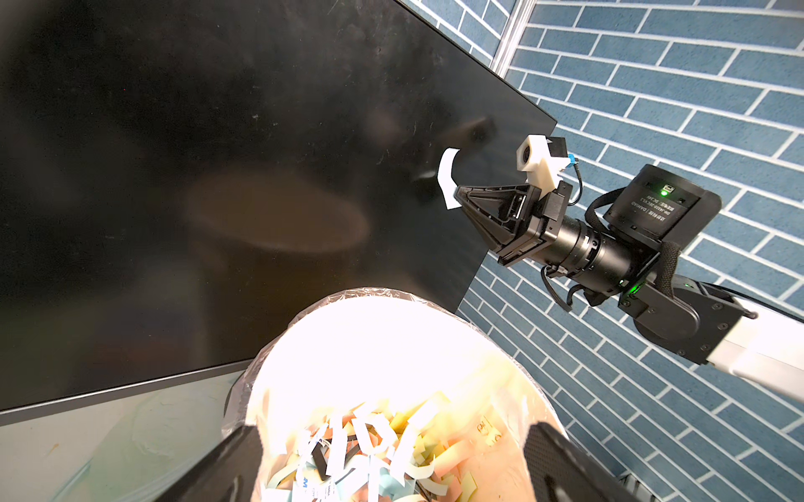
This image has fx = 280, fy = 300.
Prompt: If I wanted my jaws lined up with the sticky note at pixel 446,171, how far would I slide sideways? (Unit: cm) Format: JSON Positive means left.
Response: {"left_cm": -6.3}

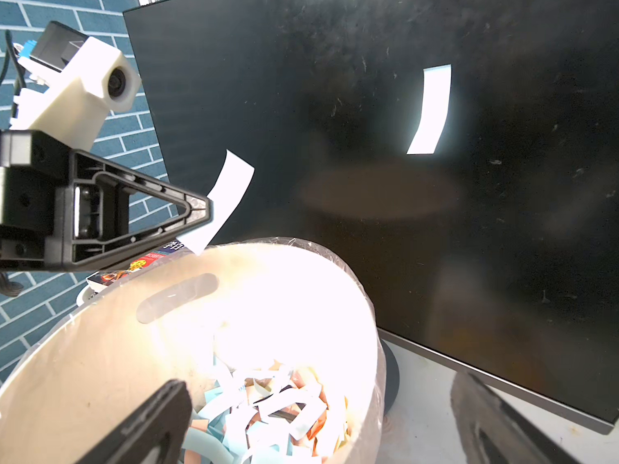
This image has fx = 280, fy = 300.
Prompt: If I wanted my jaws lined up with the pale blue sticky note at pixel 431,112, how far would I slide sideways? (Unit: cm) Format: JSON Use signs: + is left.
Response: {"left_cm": -9.6}

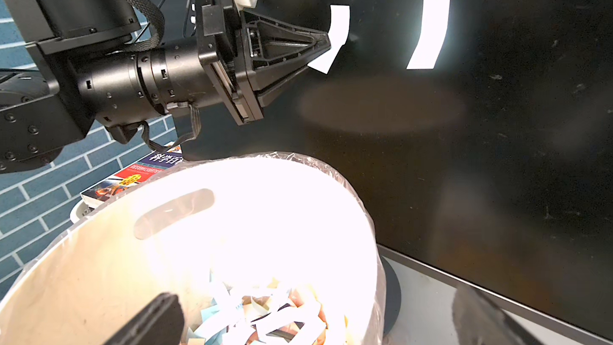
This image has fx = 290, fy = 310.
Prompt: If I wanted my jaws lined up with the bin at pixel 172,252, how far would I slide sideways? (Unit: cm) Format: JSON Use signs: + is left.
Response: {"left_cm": 16.0}

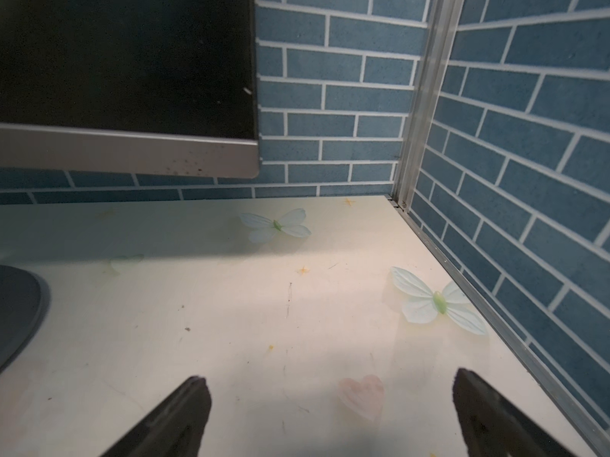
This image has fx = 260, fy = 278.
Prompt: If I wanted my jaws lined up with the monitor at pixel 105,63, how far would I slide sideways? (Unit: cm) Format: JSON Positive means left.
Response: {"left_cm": 8.6}

